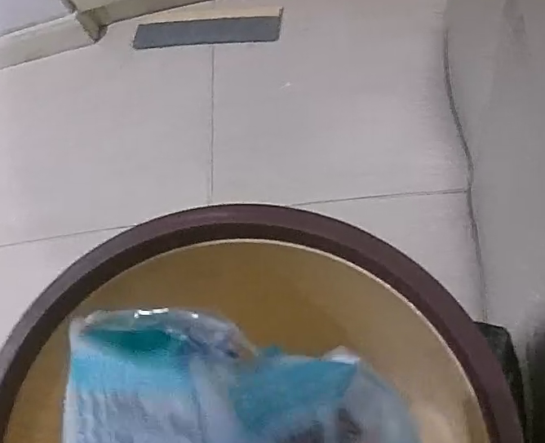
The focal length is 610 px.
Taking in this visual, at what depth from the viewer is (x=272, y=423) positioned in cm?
10.4

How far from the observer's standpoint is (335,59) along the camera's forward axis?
0.89 meters

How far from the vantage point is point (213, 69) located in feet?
3.04

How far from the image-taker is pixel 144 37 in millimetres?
985

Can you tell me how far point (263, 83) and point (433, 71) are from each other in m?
0.25

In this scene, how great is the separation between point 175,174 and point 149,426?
788 millimetres

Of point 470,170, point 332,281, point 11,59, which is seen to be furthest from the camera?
point 11,59

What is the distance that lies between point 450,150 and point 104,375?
749 mm

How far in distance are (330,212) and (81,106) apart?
0.46 m

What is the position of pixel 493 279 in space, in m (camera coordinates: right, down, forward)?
(0.233, 0.055, 0.610)

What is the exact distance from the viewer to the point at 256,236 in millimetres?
266

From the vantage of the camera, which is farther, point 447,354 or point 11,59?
point 11,59

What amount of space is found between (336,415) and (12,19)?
1039 mm

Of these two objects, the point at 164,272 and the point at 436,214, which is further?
the point at 436,214

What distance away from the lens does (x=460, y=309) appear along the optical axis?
0.751 ft

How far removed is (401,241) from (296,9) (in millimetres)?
425

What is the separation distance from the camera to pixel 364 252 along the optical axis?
24.6 cm

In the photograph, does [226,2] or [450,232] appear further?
[226,2]

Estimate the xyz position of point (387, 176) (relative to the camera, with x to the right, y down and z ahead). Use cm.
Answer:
(15.3, -6.2, 80.0)

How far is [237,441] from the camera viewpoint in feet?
0.33

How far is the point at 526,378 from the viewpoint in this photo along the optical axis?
0.46 m

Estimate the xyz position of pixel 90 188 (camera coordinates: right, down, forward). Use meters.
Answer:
(-0.275, -0.055, 0.900)

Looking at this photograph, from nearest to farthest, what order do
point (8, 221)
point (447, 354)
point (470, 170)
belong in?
1. point (447, 354)
2. point (470, 170)
3. point (8, 221)
